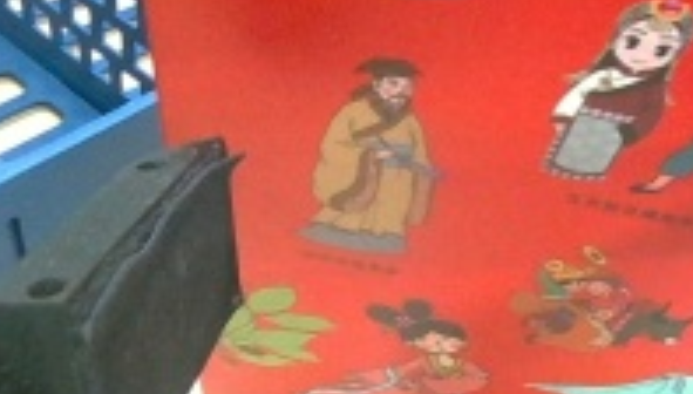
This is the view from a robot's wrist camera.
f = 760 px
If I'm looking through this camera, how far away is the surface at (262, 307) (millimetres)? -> 158 millimetres
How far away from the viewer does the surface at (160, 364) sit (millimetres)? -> 81 millimetres
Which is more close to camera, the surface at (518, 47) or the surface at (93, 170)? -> The surface at (518, 47)
